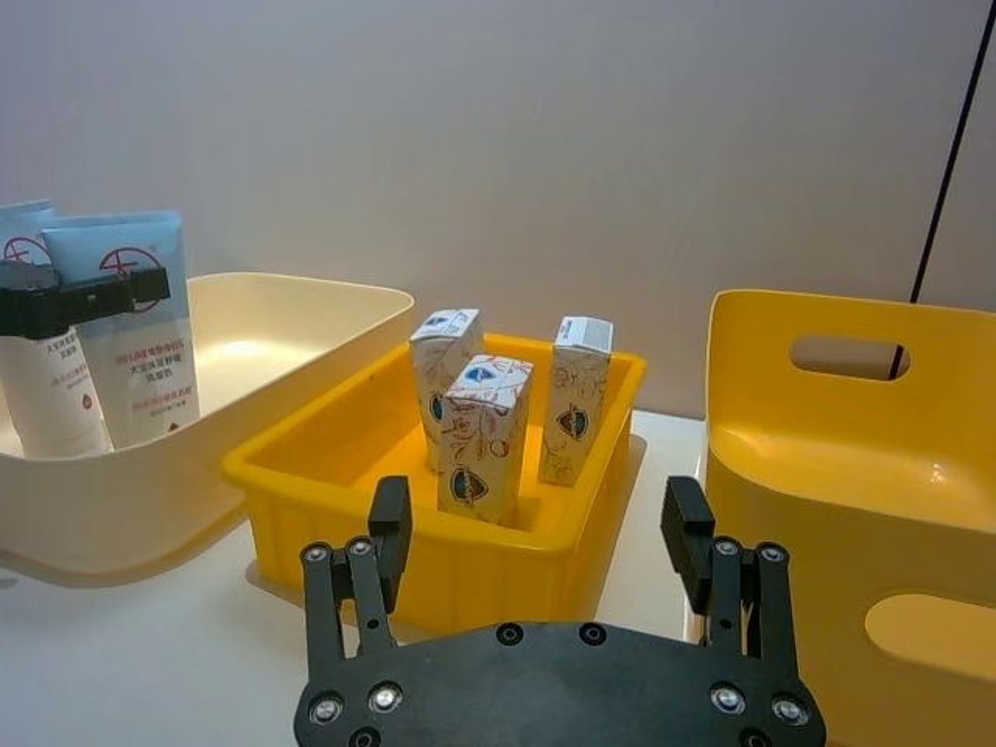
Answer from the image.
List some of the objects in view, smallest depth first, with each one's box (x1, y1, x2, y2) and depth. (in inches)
- small patterned box: [437, 355, 532, 526], 11.6 in
- yellow plastic bin: [224, 335, 646, 632], 14.3 in
- small patterned box: [538, 316, 613, 486], 14.6 in
- small patterned box: [409, 310, 484, 472], 15.0 in
- yellow plastic bin: [707, 291, 996, 747], 16.5 in
- cream plastic bin: [0, 272, 412, 576], 25.1 in

